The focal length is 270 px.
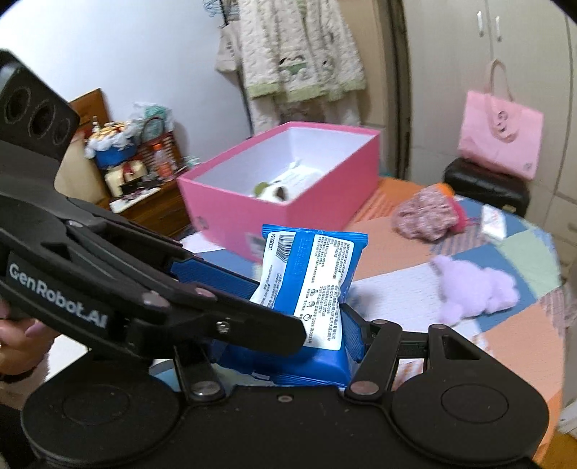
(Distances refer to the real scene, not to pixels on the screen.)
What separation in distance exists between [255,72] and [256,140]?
559 mm

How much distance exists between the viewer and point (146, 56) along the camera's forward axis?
0.957 meters

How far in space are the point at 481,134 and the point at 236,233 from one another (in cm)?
89.7

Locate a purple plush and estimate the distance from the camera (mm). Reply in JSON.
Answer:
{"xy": [480, 289], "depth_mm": 231}

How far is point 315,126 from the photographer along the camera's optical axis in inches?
19.03

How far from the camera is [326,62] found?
91.8cm

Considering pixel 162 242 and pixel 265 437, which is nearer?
pixel 265 437

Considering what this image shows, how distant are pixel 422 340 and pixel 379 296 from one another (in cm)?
21.6

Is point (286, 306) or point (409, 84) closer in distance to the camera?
point (286, 306)

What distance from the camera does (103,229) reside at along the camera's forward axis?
11.7 cm

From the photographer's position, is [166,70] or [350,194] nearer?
[350,194]

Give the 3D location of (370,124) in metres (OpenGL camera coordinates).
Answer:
(0.435, 0.635, -1.202)

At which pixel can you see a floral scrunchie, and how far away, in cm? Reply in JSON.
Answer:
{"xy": [426, 217], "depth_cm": 32.6}

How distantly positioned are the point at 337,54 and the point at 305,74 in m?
0.223

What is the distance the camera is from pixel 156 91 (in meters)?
1.091

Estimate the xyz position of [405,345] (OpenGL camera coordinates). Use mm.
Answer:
(42, -33, -82)

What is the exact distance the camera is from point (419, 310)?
0.863 ft

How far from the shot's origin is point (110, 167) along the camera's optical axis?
97.4cm

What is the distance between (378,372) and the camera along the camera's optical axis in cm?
6.2

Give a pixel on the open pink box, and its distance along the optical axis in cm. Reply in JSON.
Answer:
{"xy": [289, 217], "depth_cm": 26.7}
